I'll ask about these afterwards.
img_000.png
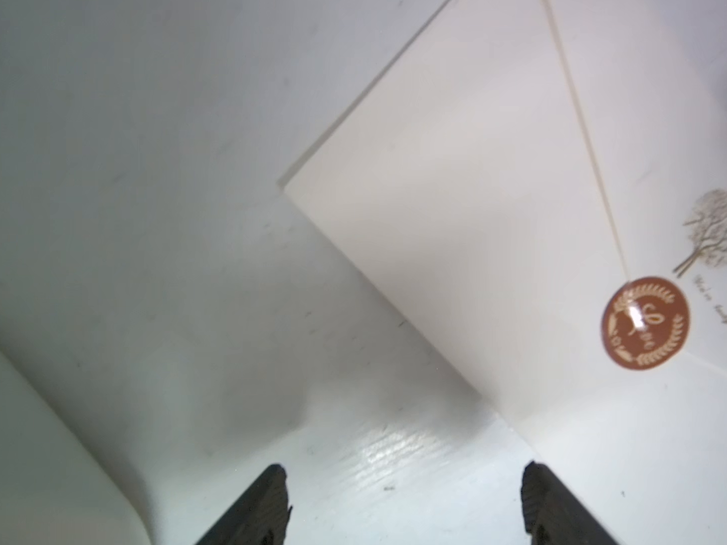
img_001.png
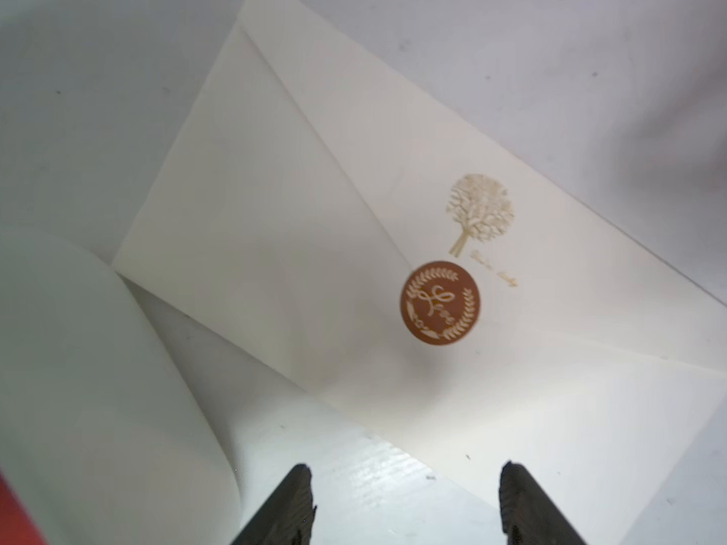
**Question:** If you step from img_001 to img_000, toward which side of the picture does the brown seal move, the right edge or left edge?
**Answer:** right edge

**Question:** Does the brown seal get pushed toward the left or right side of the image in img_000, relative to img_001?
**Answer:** right

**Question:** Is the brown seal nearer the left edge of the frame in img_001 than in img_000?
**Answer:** yes

